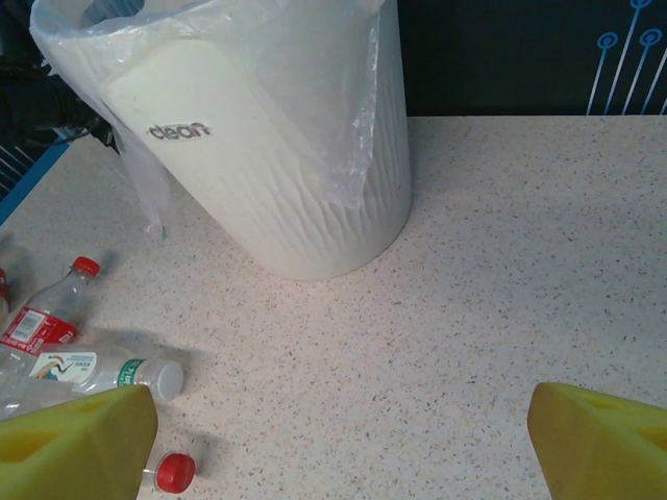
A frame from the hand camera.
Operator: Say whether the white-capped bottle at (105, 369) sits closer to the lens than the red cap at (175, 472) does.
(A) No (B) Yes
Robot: A
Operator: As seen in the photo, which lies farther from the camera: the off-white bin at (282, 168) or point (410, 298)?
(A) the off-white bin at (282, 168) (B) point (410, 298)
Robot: B
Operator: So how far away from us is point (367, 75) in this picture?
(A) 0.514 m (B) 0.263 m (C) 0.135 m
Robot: B
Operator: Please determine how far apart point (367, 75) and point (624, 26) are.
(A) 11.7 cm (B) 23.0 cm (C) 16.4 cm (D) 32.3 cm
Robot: D
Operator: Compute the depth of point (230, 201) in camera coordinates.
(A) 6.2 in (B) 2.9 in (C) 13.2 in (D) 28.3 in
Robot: C
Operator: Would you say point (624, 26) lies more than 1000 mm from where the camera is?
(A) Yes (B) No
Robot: B
